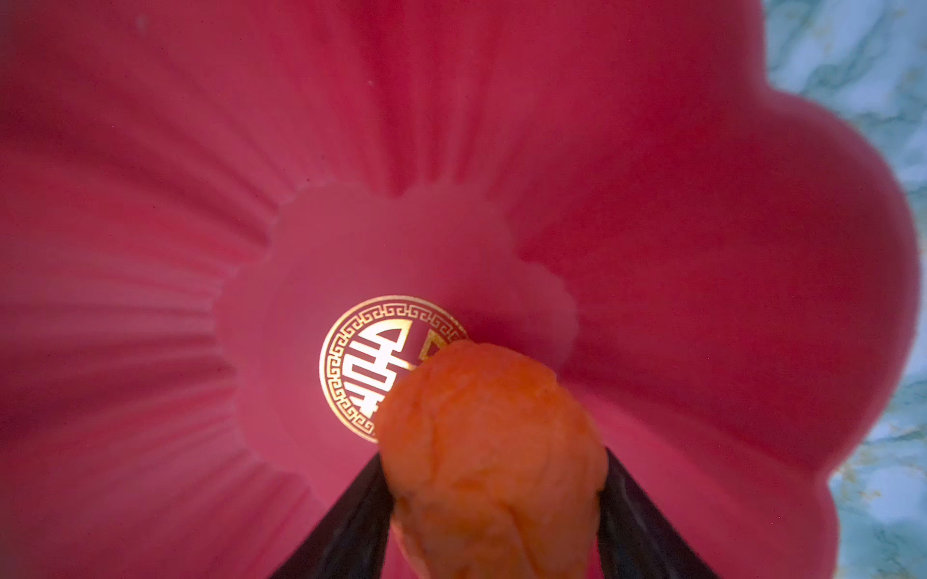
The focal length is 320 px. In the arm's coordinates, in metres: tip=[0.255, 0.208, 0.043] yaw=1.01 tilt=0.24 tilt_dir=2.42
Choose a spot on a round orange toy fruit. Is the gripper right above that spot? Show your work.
Round orange toy fruit: at (494, 455)
Where the gripper would land: (483, 467)
Offset right in the picture ~ 0.002 m
Offset up in the picture ~ 0.020 m
Picture right, in the arm's axes = (cos(yaw), sin(yaw)) = (cos(1.01), sin(1.01)) = (0.532, 0.847)
Picture up, in the arm's axes = (-sin(yaw), cos(yaw)) = (-0.847, 0.532)
Move = offset right * picture right + offset up * picture up = 0.002 * (0.532, 0.847) + 0.020 * (-0.847, 0.532) = (-0.016, 0.012) m
Goal = tip + move = (0.255, 0.208) + (-0.016, 0.012) = (0.239, 0.220) m
Length of the move = sqrt((-0.016)**2 + 0.012**2) = 0.02000 m
Lined up (within 0.02 m)? 0.02000 >= 0.02, so no
